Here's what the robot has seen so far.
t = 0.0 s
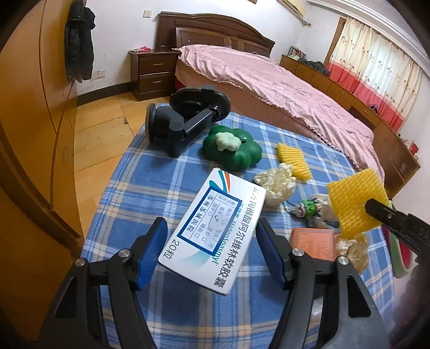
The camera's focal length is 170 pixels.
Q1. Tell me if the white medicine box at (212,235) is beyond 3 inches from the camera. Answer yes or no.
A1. Yes.

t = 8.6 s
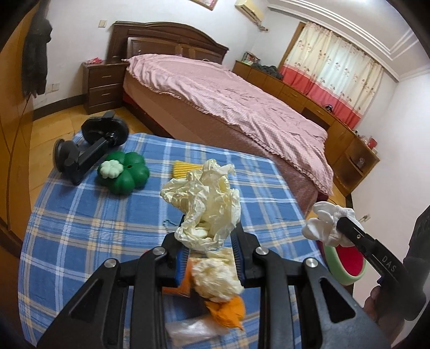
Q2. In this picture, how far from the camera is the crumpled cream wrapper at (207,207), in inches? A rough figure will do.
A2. 4 inches.

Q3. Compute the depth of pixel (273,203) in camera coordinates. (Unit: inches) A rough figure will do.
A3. 14 inches.

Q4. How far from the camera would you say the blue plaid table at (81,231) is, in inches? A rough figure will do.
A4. 7 inches.

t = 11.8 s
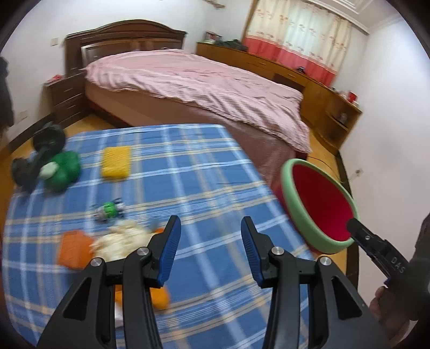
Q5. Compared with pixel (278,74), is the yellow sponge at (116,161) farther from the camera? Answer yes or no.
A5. No.

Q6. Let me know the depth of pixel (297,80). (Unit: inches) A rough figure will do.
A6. 87 inches.

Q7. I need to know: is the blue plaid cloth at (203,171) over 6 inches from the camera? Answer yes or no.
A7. Yes.

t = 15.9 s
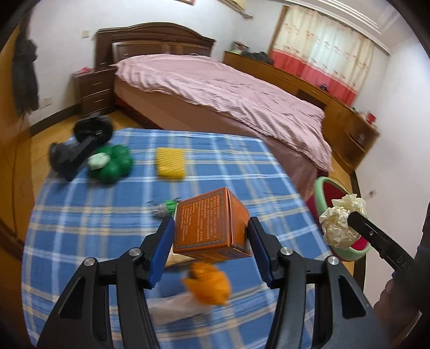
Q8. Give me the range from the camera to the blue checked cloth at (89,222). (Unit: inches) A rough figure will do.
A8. 8 inches.

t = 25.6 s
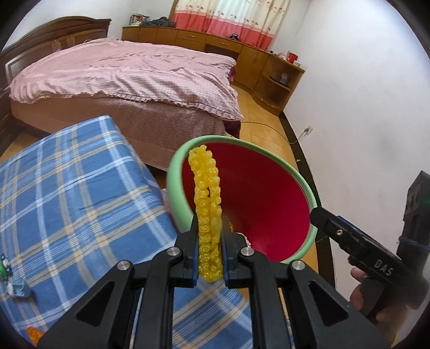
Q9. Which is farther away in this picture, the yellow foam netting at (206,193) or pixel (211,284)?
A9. Pixel (211,284).

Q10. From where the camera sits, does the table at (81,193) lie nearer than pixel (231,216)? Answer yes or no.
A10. Yes.

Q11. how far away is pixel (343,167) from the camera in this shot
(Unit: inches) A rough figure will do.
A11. 33 inches.

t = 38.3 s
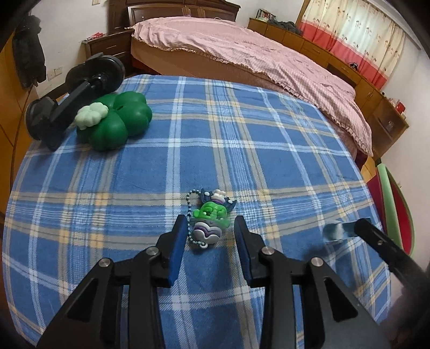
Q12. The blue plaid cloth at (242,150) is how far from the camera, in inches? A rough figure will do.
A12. 7 inches.

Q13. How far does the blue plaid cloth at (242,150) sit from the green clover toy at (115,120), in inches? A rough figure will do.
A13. 6 inches.

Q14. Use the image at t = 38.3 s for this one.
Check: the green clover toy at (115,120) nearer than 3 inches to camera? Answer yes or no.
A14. No.

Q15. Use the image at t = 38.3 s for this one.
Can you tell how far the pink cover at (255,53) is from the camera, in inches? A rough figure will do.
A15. 27 inches.

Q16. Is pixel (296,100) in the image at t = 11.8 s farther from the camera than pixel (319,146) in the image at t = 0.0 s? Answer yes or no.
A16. Yes.

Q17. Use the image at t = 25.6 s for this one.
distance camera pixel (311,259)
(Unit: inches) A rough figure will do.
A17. 32 inches.

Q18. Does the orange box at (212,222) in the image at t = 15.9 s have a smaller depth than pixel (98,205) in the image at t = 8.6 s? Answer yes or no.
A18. Yes.

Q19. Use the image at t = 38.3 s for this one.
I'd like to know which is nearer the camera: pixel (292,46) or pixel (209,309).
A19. Pixel (209,309).

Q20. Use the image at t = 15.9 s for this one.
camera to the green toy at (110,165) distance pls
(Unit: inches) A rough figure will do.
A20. 10 inches.

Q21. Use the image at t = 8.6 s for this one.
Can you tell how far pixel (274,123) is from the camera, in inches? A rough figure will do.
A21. 41 inches.

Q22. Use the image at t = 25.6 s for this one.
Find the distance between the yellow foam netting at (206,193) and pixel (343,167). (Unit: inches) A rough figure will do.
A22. 46 inches.

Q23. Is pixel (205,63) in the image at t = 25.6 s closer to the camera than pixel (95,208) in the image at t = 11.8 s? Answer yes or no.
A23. No.

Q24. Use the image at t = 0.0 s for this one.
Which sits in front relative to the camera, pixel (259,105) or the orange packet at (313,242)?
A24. The orange packet at (313,242).

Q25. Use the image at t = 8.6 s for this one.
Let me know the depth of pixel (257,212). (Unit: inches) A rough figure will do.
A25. 13 inches.

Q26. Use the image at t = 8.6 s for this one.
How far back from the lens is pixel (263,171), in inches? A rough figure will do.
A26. 17 inches.

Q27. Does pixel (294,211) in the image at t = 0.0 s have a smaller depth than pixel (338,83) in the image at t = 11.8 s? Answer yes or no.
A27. Yes.

